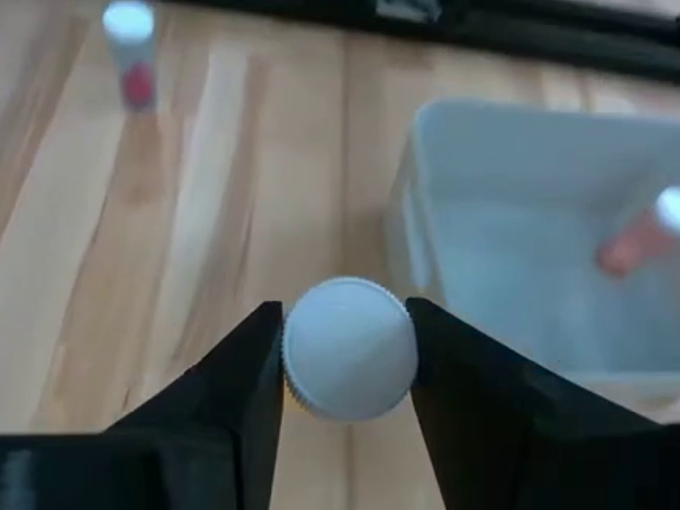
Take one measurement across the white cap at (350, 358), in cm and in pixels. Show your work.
True size: about 2.7 cm
Edge pixels: (341, 276), (357, 420)
Apparent size = sqrt((357 - 341)^2 + (420 - 276)^2) = 145 px
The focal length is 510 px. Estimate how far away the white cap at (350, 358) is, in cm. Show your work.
Depth = focal length * true size / apparent size = 510 * 2.7 / 145 = 9.5 cm
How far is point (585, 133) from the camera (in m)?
0.28
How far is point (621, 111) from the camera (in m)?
0.40
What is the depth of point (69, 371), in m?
0.24
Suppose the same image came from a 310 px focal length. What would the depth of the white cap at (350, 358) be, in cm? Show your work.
Depth = focal length * true size / apparent size = 310 * 2.7 / 145 = 5.8 cm
